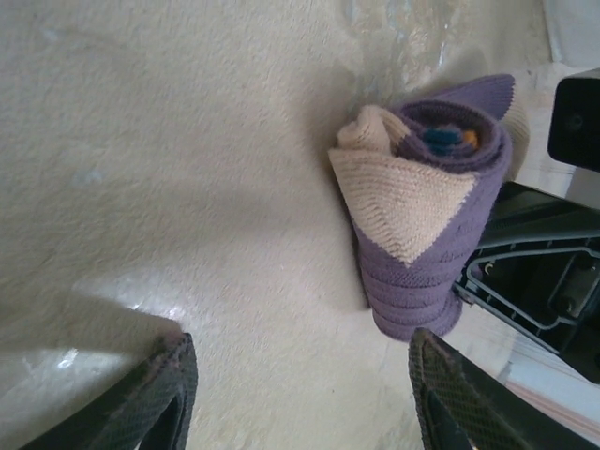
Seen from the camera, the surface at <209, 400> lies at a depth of 11 cm.
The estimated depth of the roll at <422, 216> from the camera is 11 cm.
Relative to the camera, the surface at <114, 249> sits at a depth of 8 cm.
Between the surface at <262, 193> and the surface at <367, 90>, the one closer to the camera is the surface at <262, 193>.
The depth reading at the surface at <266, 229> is 11 cm.
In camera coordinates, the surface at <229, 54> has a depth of 8 cm.
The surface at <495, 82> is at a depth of 17 cm.
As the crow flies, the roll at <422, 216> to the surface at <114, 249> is 8 cm.
